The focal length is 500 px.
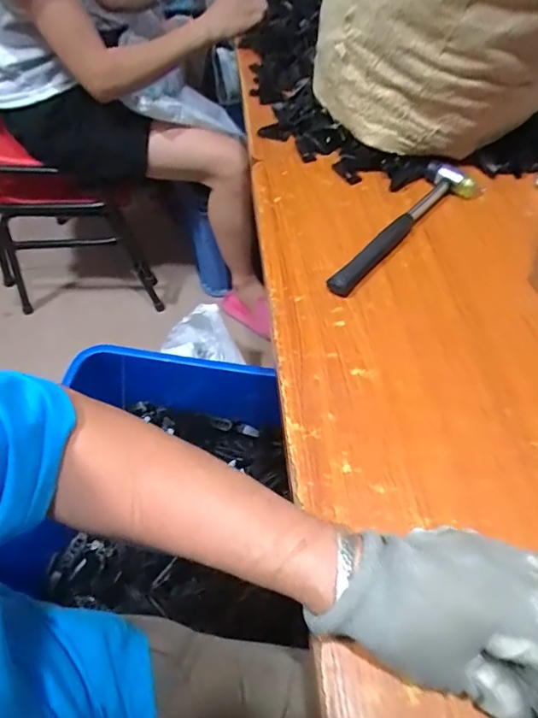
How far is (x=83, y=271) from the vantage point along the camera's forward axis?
1359 mm

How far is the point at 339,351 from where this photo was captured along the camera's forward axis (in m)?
0.45

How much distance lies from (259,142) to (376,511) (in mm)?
507

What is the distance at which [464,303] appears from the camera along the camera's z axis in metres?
0.47

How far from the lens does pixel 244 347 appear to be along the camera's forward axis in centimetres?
117.8

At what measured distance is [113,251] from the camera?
126.3cm

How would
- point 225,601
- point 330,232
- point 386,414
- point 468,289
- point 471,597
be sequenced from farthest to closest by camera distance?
1. point 225,601
2. point 330,232
3. point 468,289
4. point 386,414
5. point 471,597

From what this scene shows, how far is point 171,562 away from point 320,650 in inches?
18.42

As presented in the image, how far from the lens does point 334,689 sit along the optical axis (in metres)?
0.30

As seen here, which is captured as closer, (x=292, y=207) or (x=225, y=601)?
(x=292, y=207)

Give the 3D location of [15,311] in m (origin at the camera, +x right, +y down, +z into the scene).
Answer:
(-0.646, -0.121, 1.272)

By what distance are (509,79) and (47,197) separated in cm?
87.9

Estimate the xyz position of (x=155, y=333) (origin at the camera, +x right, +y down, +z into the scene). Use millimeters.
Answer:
(-306, -68, 1347)

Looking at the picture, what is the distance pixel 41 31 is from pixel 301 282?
791mm

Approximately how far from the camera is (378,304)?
481mm

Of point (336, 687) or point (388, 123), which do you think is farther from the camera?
point (388, 123)

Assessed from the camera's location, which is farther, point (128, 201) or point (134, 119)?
point (128, 201)

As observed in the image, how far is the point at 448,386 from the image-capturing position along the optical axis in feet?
1.38

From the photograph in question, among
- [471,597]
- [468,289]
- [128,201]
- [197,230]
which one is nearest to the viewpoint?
[471,597]

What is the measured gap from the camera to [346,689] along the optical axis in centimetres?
29.6

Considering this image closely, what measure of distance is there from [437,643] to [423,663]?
1.5cm

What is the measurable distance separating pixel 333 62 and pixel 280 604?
0.68 meters

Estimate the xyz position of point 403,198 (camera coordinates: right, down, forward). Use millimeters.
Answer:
(158, -188, 586)
